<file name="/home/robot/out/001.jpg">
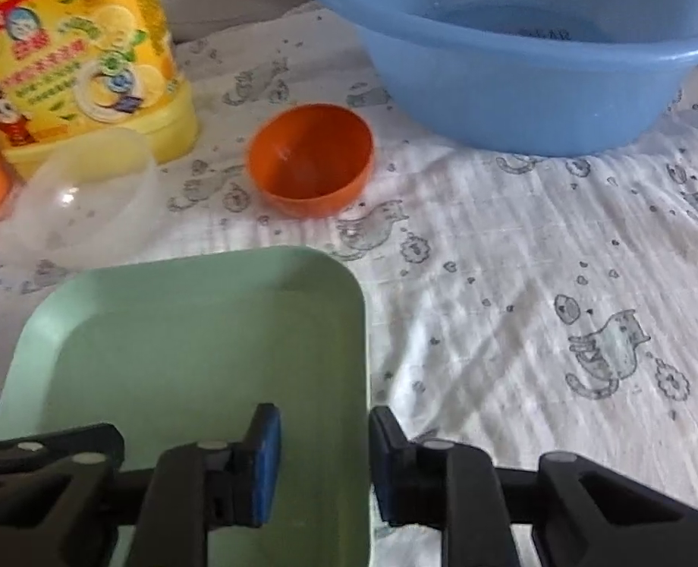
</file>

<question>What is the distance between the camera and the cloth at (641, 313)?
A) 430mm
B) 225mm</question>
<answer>B</answer>
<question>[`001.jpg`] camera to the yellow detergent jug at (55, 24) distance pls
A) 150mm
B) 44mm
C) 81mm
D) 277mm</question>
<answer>D</answer>
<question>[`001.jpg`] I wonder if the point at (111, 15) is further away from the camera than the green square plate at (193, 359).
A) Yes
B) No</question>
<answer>A</answer>
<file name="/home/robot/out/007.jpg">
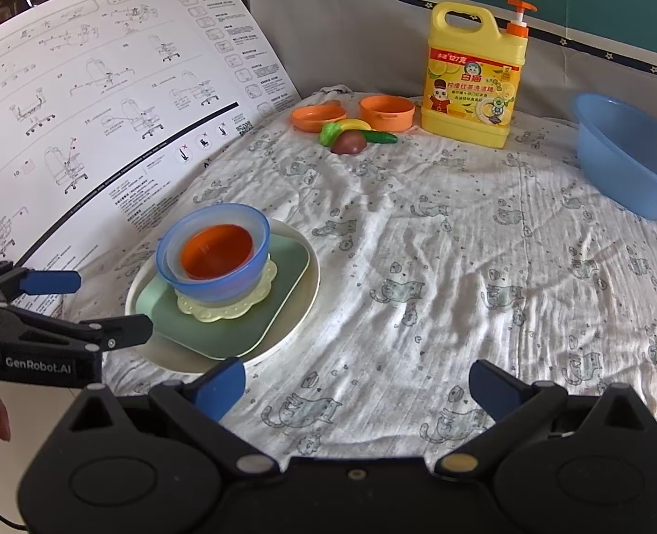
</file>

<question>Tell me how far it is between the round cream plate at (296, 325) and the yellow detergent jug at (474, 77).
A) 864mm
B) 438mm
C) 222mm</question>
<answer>B</answer>
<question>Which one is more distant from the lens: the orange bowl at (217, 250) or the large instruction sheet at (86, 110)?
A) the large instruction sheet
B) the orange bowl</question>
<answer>A</answer>
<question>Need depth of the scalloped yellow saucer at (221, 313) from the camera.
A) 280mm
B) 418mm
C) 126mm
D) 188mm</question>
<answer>A</answer>
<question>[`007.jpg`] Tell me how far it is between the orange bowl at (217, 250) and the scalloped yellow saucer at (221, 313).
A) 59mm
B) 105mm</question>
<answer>A</answer>
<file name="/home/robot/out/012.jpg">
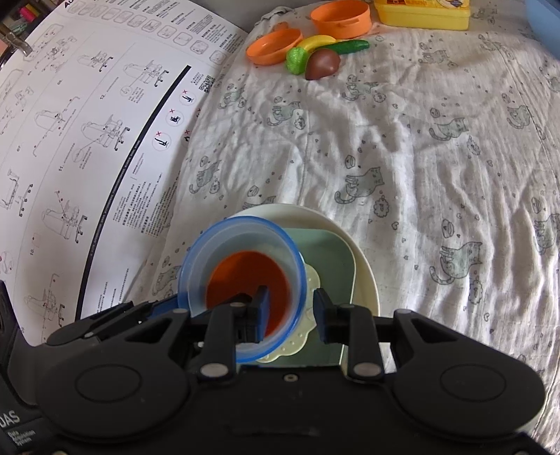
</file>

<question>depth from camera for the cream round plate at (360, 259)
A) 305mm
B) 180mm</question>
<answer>B</answer>
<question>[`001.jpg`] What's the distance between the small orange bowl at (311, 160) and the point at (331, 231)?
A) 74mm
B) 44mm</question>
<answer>B</answer>
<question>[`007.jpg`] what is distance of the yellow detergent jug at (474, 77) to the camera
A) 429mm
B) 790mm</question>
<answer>A</answer>
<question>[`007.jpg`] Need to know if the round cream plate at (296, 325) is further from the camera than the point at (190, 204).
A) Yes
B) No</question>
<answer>B</answer>
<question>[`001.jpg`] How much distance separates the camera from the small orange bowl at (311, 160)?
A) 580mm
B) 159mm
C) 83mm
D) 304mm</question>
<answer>D</answer>
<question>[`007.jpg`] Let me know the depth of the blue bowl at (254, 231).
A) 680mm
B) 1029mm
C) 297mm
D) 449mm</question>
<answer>C</answer>
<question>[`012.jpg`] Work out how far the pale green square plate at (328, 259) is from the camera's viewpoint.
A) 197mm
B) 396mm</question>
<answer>A</answer>
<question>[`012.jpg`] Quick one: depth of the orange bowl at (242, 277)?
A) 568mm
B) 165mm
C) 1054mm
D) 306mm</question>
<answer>B</answer>
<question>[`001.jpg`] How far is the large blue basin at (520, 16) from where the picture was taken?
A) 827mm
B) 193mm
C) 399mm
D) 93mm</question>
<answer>C</answer>
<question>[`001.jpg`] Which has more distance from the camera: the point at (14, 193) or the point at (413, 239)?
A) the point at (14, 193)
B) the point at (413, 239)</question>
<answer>A</answer>
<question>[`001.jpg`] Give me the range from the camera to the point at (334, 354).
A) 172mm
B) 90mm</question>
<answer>A</answer>
